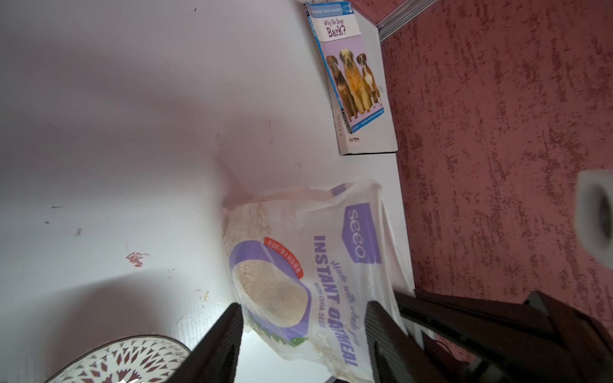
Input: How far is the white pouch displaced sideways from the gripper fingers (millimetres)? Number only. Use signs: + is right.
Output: 3
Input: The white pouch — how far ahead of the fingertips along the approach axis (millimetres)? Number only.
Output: 46
